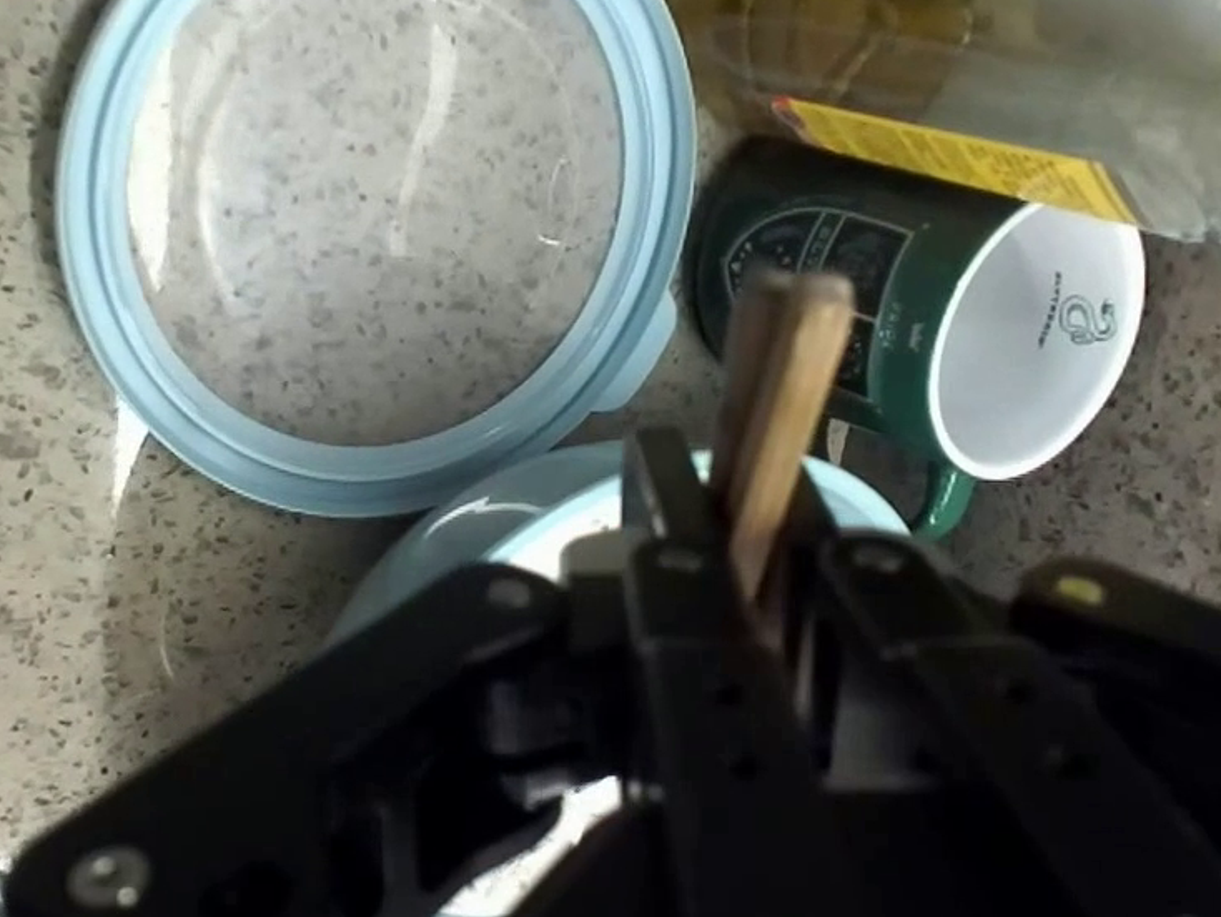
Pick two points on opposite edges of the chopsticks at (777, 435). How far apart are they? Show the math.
Real size ≈ 1.1 cm
Edges: (721, 417), (811, 446)
Size in pixels = √((811 − 721)² + (446 − 417)²) = 95 px
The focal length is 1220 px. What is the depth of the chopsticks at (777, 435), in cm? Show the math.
Depth = focal length × real size / size in pixels = 1220 × 1.1 / 95 = 14.1 cm
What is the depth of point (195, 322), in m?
0.332
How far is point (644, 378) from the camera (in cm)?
41.3
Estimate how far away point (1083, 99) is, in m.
0.262
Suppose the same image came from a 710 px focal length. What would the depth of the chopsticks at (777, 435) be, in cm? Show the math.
Depth = focal length × real size / size in pixels = 710 × 1.1 / 95 = 8.2 cm
